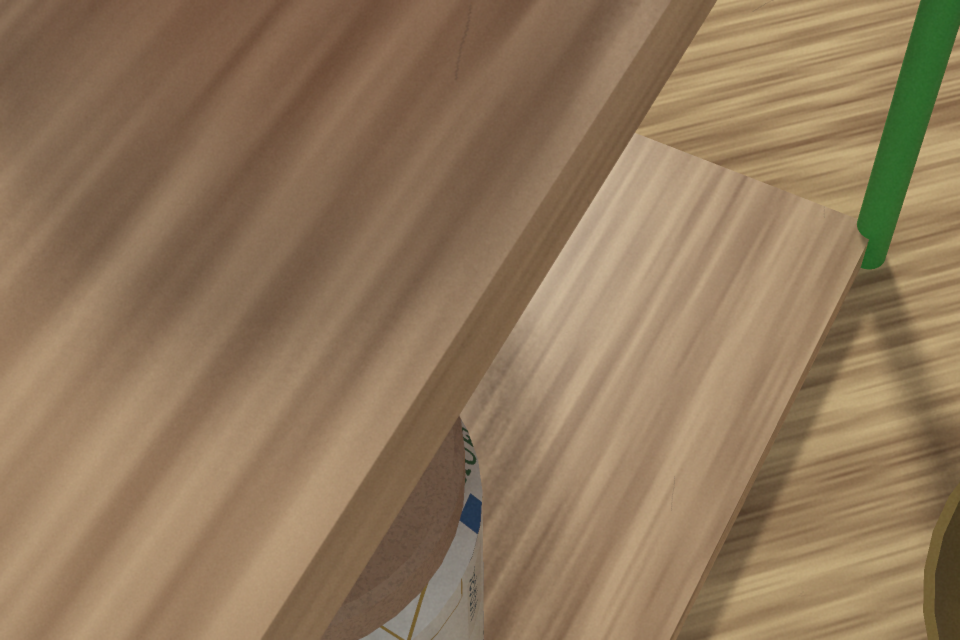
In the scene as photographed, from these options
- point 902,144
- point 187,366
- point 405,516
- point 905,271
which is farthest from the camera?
point 905,271

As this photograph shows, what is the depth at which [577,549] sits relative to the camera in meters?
0.490

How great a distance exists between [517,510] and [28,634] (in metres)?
0.351

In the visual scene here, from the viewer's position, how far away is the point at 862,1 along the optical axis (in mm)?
634

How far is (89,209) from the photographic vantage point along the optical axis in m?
0.178

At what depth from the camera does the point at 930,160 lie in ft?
1.937

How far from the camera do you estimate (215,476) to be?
160 mm

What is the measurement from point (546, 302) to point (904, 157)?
118 millimetres

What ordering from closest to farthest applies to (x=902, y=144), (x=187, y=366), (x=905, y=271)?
(x=187, y=366) < (x=902, y=144) < (x=905, y=271)

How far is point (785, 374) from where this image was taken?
52.3 centimetres

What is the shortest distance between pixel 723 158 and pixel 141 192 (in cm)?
43.1

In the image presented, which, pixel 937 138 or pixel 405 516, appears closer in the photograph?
pixel 405 516

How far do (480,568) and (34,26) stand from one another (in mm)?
203

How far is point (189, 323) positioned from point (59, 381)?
0.014m

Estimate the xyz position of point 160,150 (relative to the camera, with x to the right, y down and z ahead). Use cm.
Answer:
(-3.4, -1.8, 18.3)

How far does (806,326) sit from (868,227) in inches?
1.64

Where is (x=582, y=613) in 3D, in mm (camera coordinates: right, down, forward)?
(29, 82, 479)

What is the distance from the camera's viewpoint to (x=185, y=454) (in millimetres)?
162

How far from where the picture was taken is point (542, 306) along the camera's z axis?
21.18 inches

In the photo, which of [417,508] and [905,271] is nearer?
[417,508]

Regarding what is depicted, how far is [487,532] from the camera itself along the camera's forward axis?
493 millimetres

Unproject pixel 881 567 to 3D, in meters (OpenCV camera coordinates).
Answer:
(0.118, 0.073, 0.503)

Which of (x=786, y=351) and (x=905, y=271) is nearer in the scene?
(x=786, y=351)
